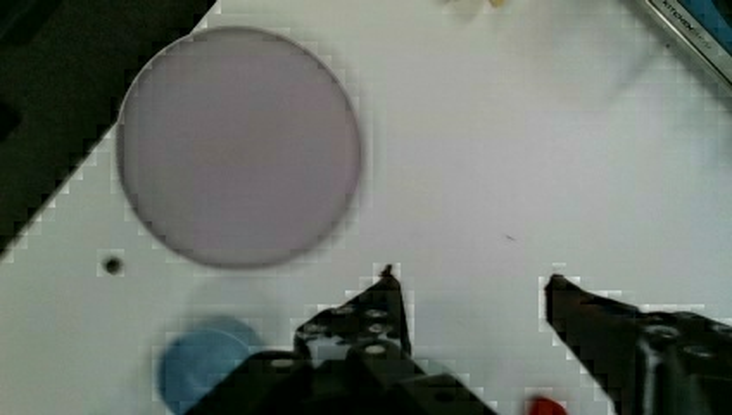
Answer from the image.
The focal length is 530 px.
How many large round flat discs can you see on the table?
There is one large round flat disc.
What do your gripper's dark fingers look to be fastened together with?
They seem to be fastened with metal screws or bolts.
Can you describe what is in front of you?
I'm looking down at a pale surface with a large round purplish-grey disc on it and a blue round object near the bottom edge. My black gripper fingers reach in from the bottom, with a bit of something red between them. There is a dark area in the top left corner and part of a blue and silver item with lettering in the top right.
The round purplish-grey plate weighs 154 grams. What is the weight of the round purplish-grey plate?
The round purplish-grey plate weighs 154 grams.
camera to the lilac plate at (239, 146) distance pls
approx. 46.0 centimeters
